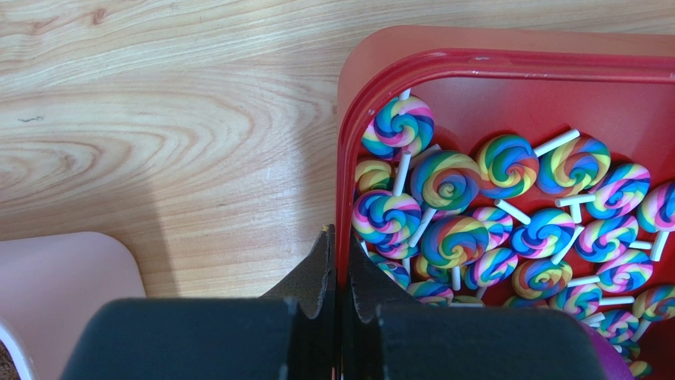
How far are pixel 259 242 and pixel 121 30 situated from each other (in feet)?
0.427

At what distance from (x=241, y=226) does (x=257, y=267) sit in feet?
0.087

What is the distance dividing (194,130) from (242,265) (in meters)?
0.081

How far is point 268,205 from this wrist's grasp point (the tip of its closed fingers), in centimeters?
6.0

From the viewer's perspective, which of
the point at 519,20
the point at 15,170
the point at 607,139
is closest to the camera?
the point at 607,139

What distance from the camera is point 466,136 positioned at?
5.41 inches

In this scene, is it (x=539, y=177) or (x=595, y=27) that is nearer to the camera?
(x=539, y=177)

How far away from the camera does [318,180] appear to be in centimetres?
18.8

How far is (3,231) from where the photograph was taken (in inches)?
7.76

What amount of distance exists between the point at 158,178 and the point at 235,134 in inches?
2.00

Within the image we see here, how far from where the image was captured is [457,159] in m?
0.131

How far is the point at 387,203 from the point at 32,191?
20.0 cm

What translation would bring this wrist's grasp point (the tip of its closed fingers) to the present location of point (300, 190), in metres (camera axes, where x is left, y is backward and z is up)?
(0.023, -0.041, 0.020)

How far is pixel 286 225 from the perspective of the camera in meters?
0.195

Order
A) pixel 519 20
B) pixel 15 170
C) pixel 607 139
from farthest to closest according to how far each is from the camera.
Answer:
pixel 15 170
pixel 519 20
pixel 607 139

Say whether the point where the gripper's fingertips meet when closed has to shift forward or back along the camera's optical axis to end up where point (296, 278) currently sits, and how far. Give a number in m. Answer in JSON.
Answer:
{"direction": "back", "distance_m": 0.060}

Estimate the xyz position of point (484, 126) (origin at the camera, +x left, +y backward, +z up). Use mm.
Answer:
(-57, -136, 26)

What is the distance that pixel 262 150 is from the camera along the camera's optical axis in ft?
0.605

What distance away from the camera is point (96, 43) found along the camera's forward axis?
17.2 cm

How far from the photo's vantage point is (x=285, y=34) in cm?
17.0

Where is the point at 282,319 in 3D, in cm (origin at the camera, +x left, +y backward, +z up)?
(0.6, -3.3, -1.2)

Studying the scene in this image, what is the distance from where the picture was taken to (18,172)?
0.618ft

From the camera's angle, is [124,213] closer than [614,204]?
No

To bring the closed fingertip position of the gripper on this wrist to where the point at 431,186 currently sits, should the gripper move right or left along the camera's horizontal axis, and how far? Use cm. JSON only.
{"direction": "right", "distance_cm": 3.6}

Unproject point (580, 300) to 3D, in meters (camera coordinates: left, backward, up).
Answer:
(-0.118, -0.169, -0.053)

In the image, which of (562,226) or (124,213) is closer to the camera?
(562,226)
